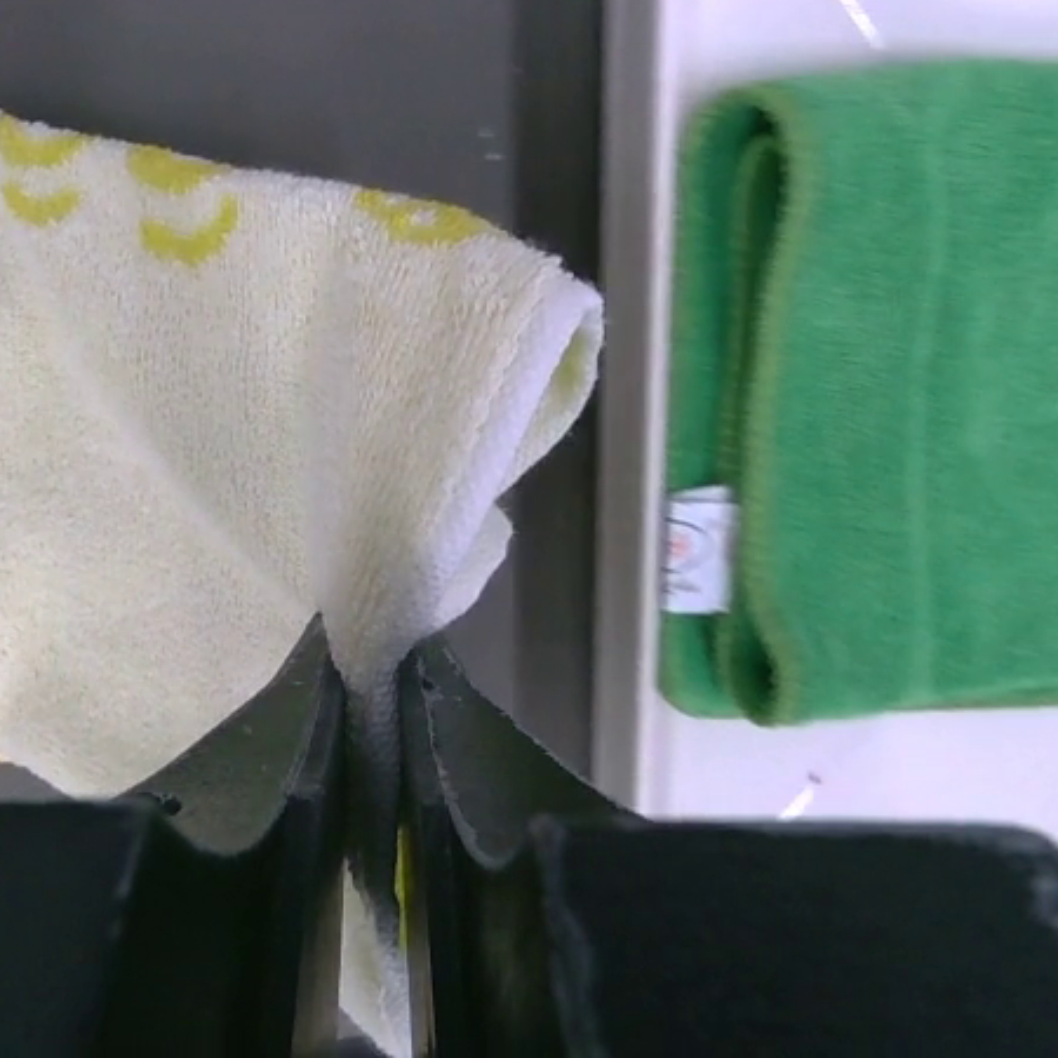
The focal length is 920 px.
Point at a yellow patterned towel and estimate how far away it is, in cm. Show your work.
Pixel: (36, 417)
Edges: (3, 758), (138, 150)
Size in the image = √((138 - 3)² + (758 - 150)²) = 623 px
Actual size ≈ 12.1 cm
Depth = focal length × actual size / size in the image = 920 × 12.1 / 623 = 17.9 cm
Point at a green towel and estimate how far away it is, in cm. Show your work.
Pixel: (913, 323)
Edges: (906, 64), (906, 708)
Size in the image = 708 - 64 = 644 px
Actual size ≈ 14.7 cm
Depth = focal length × actual size / size in the image = 920 × 14.7 / 644 = 21.0 cm
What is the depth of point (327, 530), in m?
0.135
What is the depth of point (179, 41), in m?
0.196
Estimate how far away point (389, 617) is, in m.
0.123
